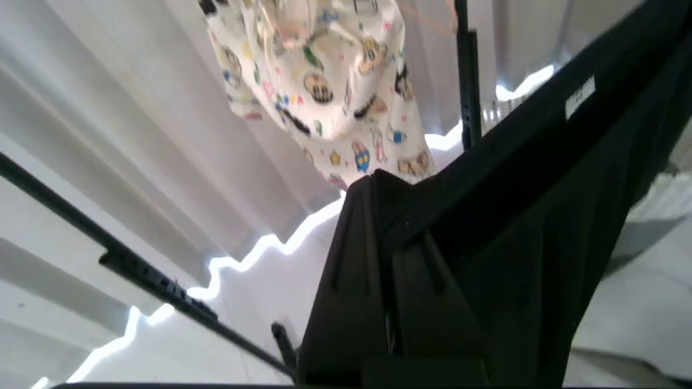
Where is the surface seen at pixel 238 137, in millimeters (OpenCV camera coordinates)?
(-290, -170, 1030)

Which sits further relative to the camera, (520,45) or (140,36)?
(520,45)

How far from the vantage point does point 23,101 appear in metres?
0.792

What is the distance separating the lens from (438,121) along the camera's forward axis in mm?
1403

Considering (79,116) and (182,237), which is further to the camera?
(182,237)

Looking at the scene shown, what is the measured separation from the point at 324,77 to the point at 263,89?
4.78 inches

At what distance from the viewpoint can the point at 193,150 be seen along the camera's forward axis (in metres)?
1.005

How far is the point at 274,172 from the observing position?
3.806 ft

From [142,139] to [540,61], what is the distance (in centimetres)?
155.1

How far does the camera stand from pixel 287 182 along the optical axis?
120.8 cm

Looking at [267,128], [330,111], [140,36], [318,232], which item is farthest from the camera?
[318,232]

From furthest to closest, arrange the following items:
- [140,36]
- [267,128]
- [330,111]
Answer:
[267,128], [140,36], [330,111]

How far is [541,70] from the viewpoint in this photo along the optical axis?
5.021ft

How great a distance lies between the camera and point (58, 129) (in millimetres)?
858

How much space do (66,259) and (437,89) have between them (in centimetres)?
132.3

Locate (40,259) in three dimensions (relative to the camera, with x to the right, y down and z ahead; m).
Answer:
(-0.847, 0.182, 1.006)

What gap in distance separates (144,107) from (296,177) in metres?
0.502

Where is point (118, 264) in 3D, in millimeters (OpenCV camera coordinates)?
(-342, 106, 549)

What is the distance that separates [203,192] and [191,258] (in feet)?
0.943

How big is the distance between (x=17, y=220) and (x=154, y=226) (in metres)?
0.320

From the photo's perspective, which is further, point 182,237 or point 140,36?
point 182,237

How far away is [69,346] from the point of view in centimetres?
120.0

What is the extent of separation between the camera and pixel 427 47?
114.7 cm
